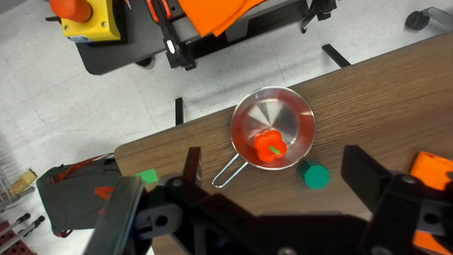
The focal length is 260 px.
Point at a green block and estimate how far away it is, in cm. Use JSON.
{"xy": [316, 176], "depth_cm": 41.5}
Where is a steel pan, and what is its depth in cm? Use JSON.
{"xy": [283, 118], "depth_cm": 44.8}
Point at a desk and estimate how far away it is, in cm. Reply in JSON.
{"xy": [371, 102], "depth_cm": 44.0}
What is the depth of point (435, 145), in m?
0.444
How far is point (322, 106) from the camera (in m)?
0.445
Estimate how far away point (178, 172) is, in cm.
47.5
